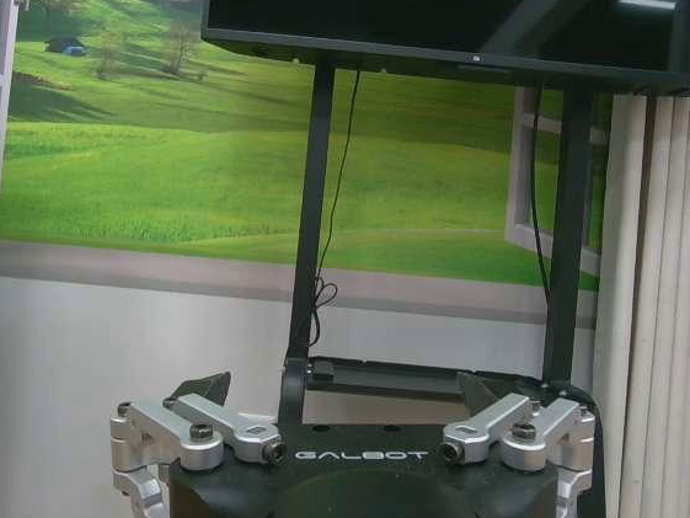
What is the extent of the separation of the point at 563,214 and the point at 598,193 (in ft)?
0.566

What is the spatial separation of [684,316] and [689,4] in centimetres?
56.1

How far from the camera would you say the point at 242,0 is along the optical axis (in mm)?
840

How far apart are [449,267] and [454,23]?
1.604 feet

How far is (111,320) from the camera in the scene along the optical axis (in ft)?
3.513

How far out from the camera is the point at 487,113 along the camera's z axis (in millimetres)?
1106

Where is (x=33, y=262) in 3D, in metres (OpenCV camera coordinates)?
(-0.719, 0.008, 1.073)

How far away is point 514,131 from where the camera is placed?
1105 mm

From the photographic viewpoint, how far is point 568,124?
99.6 centimetres

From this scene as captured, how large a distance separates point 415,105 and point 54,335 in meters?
0.976

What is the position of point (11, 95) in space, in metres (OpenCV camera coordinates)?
(-0.778, -0.383, 1.089)

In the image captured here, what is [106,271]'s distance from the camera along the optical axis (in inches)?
42.33

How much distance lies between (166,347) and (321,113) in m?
0.615

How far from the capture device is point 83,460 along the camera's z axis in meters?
1.056

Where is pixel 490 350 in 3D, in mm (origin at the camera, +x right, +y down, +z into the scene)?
(321, 203, 1083)

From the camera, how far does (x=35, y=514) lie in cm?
104.8

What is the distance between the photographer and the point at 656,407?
0.936 metres

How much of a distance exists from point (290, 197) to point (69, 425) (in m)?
0.727
